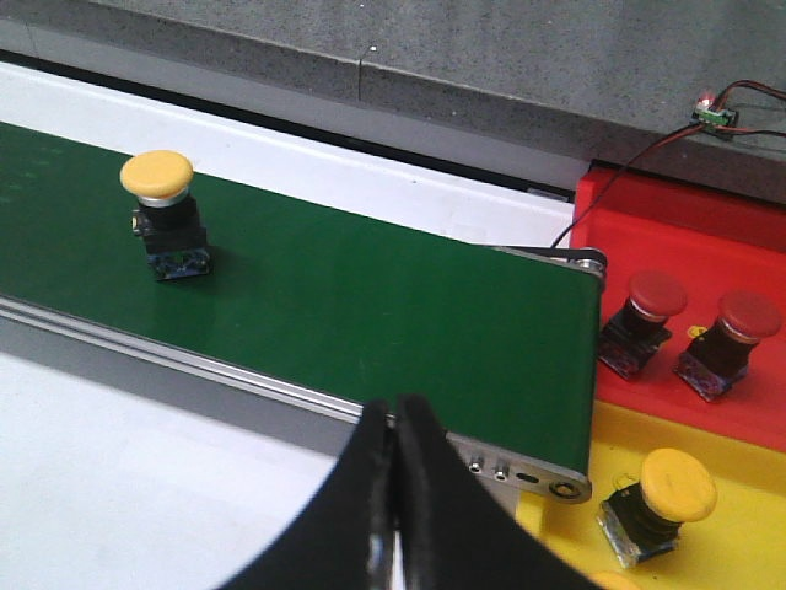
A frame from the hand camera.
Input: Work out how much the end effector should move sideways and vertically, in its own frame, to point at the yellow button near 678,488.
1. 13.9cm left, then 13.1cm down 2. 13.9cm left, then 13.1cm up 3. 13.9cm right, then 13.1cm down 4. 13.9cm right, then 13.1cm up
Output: 3
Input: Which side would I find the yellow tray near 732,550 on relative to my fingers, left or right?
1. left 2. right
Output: 2
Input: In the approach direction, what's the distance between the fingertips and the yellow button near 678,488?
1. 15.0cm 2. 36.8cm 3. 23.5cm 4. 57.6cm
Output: 1
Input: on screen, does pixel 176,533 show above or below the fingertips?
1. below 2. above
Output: 1
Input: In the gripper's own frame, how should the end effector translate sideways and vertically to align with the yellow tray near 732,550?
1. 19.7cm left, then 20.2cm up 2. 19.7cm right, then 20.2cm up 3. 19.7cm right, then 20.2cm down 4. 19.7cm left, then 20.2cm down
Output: 3
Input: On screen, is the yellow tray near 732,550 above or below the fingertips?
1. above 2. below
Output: 2
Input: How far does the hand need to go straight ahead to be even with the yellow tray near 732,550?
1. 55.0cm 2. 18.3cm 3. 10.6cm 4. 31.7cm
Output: 2
